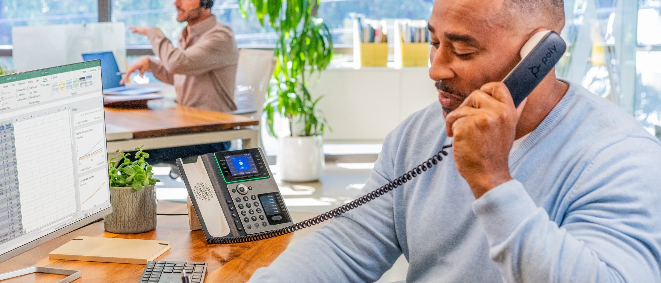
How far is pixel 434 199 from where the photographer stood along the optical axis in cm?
116

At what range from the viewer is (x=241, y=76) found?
156 inches

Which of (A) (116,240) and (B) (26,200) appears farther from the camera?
(A) (116,240)

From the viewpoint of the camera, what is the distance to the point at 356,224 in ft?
3.96

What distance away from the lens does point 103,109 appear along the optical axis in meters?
1.27

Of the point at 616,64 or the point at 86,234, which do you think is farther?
the point at 616,64

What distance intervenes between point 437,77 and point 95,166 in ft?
2.27

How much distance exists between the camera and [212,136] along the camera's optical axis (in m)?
2.73

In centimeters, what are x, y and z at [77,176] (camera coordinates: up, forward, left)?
(-7, 118, 48)

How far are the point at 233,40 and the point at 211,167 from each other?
2.49 m

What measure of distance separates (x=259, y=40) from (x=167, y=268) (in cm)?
462

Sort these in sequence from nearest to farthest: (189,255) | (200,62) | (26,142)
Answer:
1. (26,142)
2. (189,255)
3. (200,62)

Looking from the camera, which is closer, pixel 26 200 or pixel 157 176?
pixel 26 200

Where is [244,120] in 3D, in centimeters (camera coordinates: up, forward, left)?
(10, 282, 39)

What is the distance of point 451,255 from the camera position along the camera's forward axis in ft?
3.67

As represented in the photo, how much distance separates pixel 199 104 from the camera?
3734 millimetres

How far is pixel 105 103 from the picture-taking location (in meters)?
3.22

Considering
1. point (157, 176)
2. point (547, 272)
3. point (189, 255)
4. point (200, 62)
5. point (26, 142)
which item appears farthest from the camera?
point (157, 176)

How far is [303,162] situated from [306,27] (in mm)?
978

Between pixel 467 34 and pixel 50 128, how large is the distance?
2.45 ft

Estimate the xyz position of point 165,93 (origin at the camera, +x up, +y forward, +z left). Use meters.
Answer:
(0.32, 4.13, 1.10)

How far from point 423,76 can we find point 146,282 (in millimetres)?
4069

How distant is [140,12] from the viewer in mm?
5602
